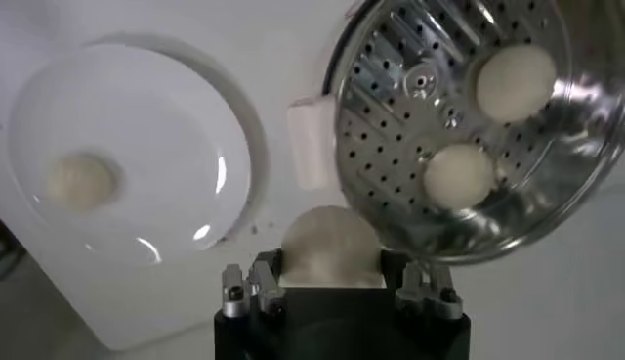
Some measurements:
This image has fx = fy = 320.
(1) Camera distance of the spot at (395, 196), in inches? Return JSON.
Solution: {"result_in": 14.9}
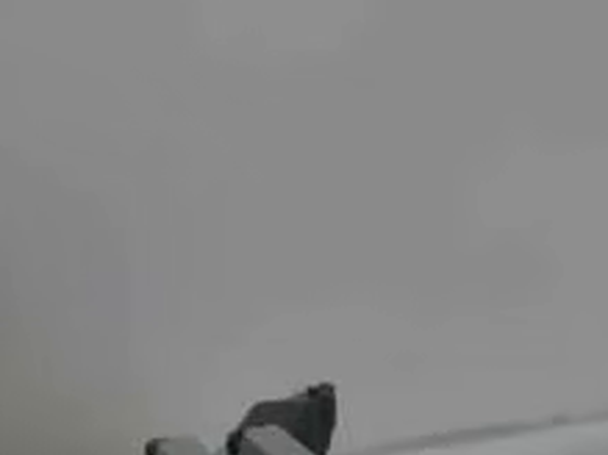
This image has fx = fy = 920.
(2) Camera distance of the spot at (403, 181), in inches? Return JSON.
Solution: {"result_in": 26.3}
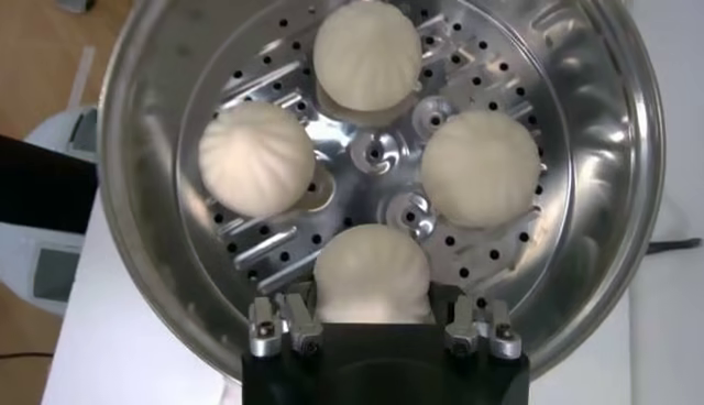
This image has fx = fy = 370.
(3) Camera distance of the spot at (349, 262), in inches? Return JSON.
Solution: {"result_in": 8.7}
